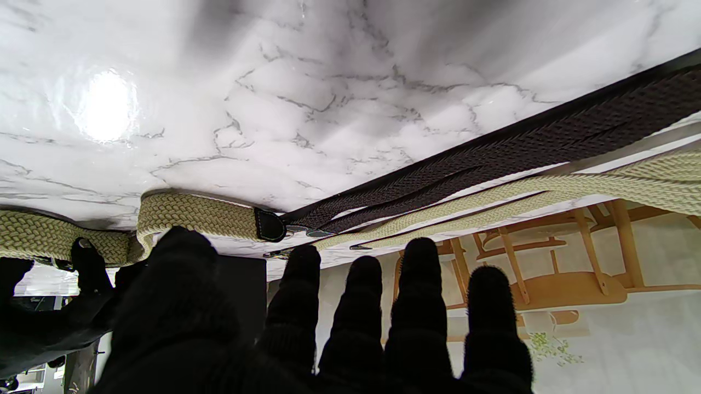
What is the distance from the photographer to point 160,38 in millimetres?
109

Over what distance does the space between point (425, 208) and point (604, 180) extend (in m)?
0.154

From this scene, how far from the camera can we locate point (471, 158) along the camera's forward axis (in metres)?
0.212

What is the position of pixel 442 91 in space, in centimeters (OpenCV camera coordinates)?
(5.0, -6.0, 15.1)

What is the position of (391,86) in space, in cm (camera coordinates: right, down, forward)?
(2.3, -5.9, 14.4)

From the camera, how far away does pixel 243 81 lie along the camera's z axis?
0.437ft

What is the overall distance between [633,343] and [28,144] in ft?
2.396

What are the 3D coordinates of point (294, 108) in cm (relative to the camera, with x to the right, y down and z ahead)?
(-2.5, -5.2, 15.3)

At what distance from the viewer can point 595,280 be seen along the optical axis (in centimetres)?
50.6

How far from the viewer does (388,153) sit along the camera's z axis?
208 mm

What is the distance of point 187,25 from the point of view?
0.346 ft

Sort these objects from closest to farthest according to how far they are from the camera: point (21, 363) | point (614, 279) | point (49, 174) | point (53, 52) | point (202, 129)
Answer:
1. point (53, 52)
2. point (202, 129)
3. point (49, 174)
4. point (21, 363)
5. point (614, 279)

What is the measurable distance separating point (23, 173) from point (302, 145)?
18.1 centimetres

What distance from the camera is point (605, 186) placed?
243 millimetres

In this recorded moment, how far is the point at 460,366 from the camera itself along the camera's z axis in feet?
1.887

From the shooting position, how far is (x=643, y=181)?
0.218m

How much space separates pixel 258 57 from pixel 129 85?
5.9 centimetres

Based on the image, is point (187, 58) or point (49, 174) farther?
point (49, 174)

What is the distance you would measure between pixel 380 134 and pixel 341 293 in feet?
2.199

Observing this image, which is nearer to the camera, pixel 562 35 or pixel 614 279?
pixel 562 35

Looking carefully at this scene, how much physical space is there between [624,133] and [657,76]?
4.3 centimetres

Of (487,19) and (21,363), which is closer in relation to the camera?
(487,19)

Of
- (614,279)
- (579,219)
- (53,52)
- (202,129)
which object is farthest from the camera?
(579,219)
